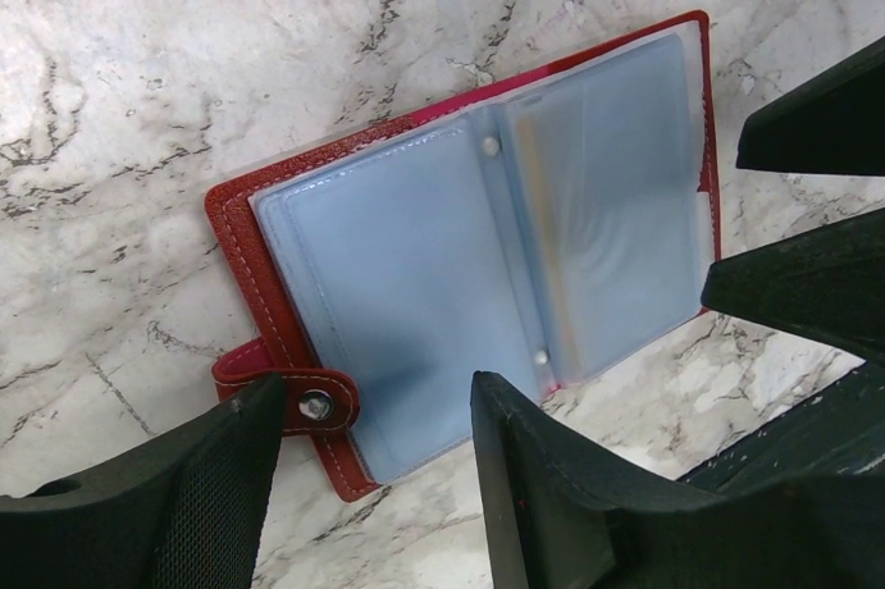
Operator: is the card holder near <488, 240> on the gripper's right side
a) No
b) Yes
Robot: b
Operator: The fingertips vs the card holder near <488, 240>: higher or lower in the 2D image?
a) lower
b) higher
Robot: a
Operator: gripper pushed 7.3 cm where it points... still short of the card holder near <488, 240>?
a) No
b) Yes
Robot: a
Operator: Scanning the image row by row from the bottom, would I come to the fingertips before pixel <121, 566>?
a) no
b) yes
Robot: a
